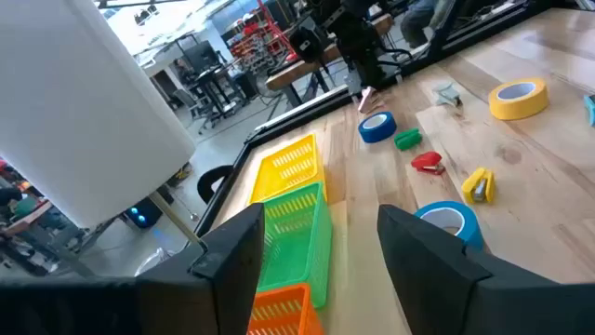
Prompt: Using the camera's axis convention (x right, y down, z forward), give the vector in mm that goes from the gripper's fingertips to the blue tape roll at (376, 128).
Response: (118, -88, 390)

